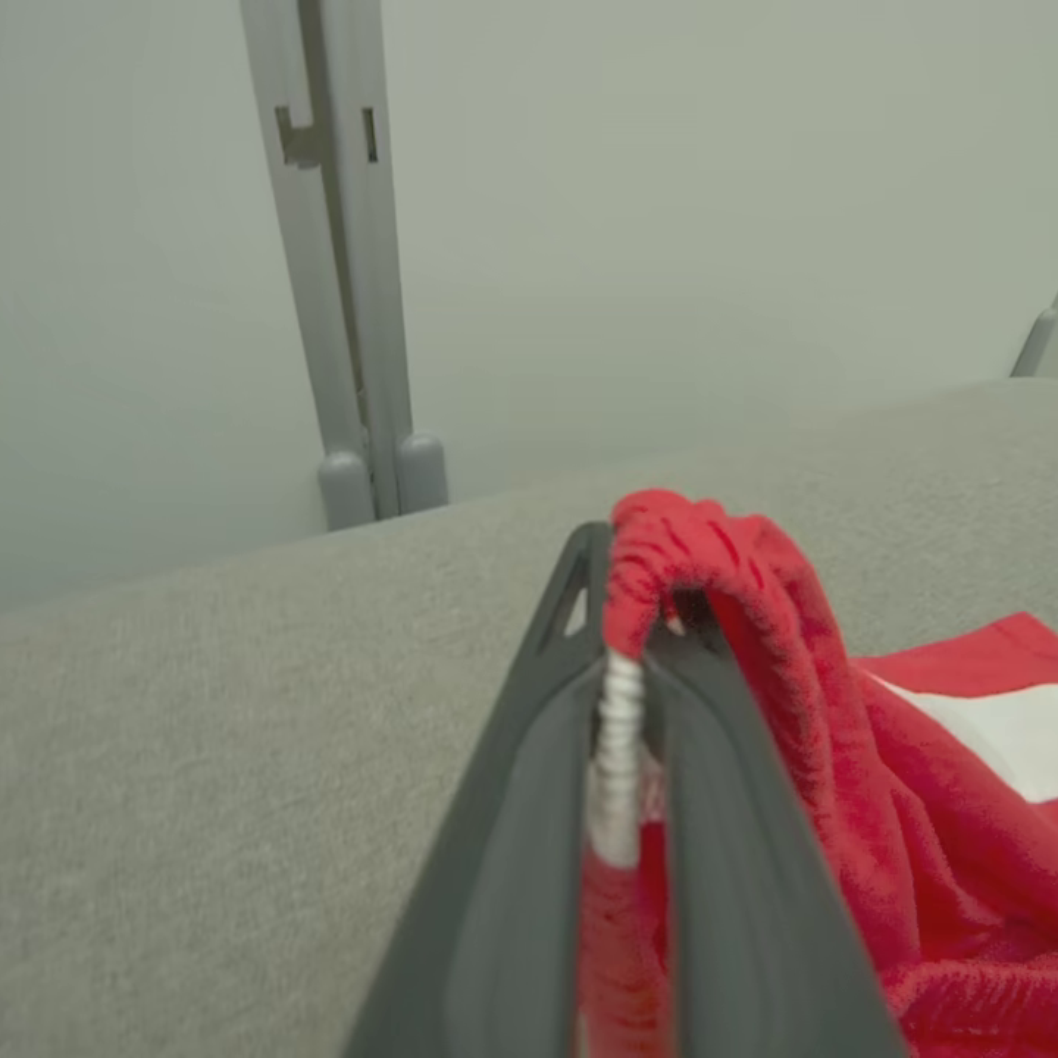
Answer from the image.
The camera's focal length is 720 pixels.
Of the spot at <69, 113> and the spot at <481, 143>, the spot at <481, 143> is lower.
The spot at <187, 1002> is 0 inches above the work surface.
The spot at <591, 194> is 3 inches above the work surface.
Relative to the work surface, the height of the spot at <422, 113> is 6 inches.
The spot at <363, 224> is 3 inches above the work surface.
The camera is 8 inches above the work surface.
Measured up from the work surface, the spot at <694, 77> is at 7 inches.
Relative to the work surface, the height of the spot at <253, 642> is 0 inches.
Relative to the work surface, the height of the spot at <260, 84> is 6 inches.
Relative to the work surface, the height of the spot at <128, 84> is 7 inches.
